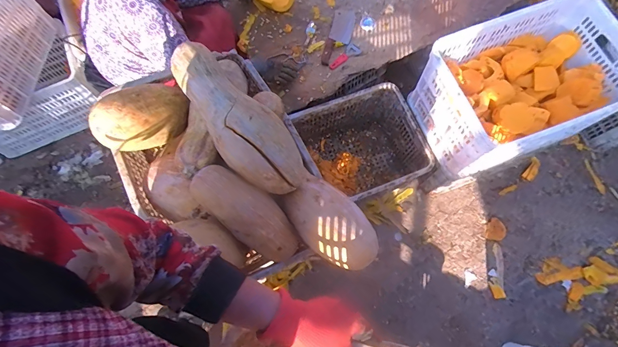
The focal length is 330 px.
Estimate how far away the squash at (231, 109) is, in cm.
66.8
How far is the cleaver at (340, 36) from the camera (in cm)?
125.5
